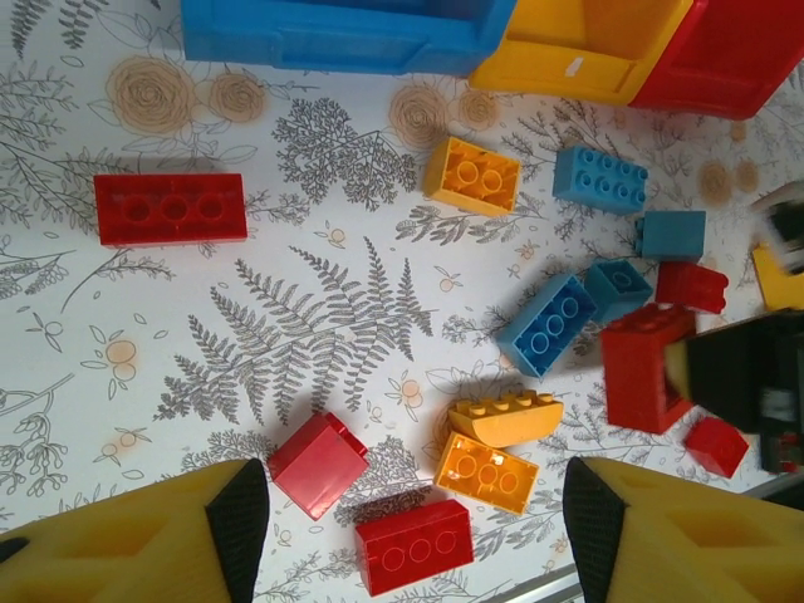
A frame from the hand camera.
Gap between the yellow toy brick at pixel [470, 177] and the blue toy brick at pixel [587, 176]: 4.6 centimeters
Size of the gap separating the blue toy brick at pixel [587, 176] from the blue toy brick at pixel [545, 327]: 5.3 centimeters
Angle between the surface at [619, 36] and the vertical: 5°
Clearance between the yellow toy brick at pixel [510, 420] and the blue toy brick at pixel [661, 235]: 13.0 centimeters
